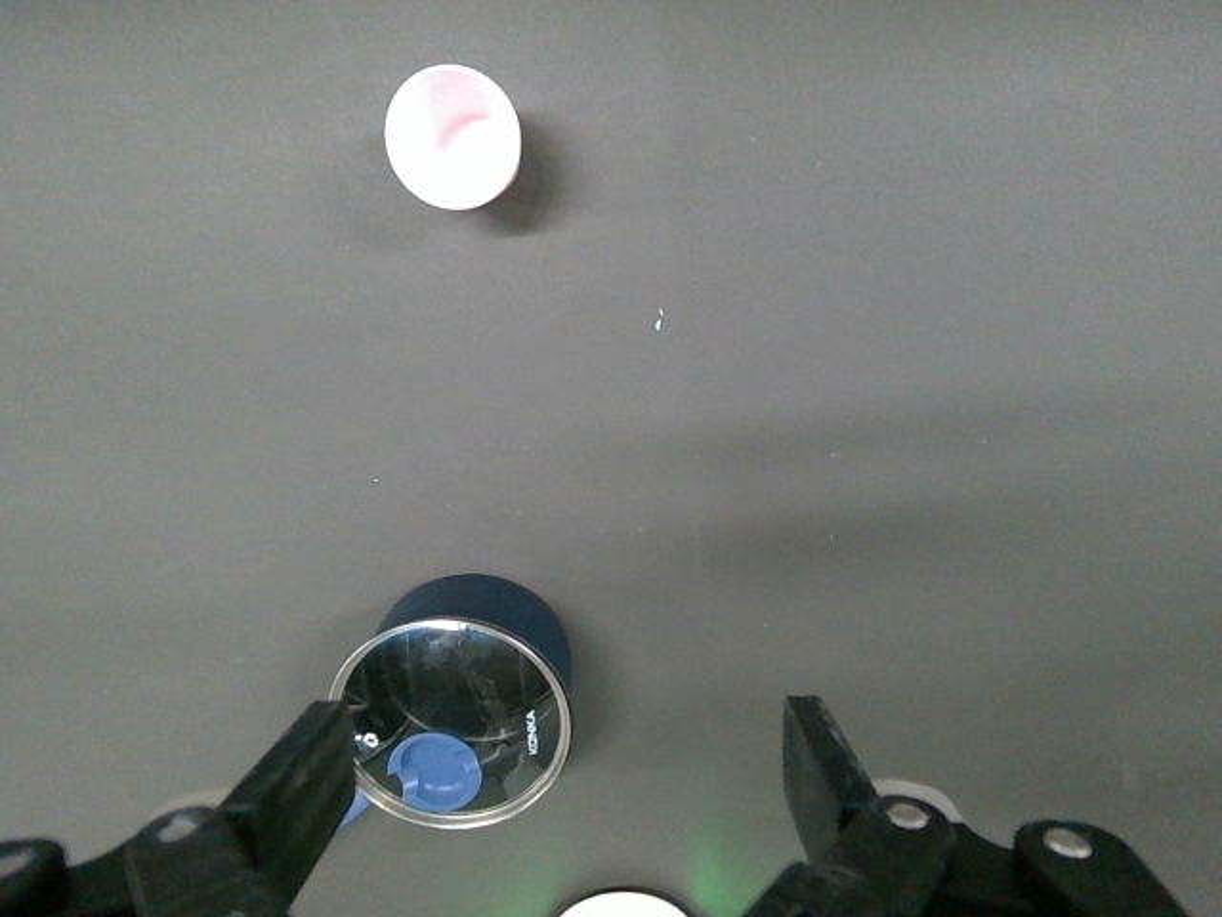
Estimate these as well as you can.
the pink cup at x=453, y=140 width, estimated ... 0.076 m
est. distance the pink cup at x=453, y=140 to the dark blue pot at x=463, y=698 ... 0.373 m
